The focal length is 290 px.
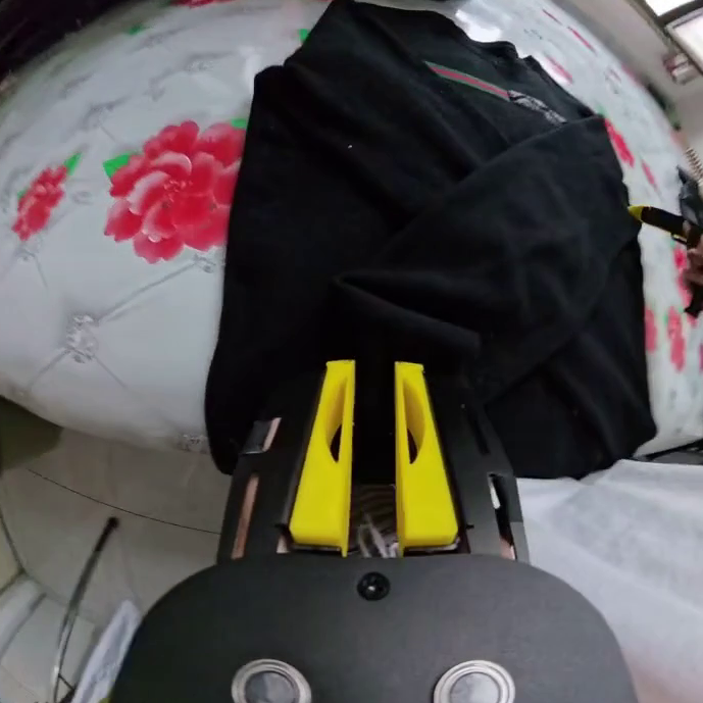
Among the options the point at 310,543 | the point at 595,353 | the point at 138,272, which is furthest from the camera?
the point at 595,353

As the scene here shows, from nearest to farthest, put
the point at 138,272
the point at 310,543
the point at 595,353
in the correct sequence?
the point at 310,543 < the point at 138,272 < the point at 595,353

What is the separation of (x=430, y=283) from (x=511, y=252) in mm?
70

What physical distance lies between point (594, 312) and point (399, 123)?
0.736 feet

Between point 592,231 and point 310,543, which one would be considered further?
point 592,231

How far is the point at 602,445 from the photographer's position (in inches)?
7.54

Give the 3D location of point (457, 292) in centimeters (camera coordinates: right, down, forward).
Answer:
(6.3, -3.6, 16.2)

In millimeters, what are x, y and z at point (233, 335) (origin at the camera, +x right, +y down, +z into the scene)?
(-65, -9, 150)

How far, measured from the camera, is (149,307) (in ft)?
0.47

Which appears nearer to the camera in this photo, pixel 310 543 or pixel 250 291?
pixel 310 543

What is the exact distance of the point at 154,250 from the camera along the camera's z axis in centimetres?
14.7

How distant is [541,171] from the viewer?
191 millimetres

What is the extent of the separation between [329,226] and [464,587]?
0.17 metres

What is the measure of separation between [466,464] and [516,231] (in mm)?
177

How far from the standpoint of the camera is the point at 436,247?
0.545 ft

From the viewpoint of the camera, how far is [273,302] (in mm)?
153

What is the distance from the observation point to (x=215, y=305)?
15.3 centimetres

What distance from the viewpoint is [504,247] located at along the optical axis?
0.17 metres

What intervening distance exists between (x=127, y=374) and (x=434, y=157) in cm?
24.3

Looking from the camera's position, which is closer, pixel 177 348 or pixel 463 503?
pixel 463 503

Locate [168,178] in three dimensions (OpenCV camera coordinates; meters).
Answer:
(-0.125, -0.116, 0.151)

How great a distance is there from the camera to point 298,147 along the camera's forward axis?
6.27 inches
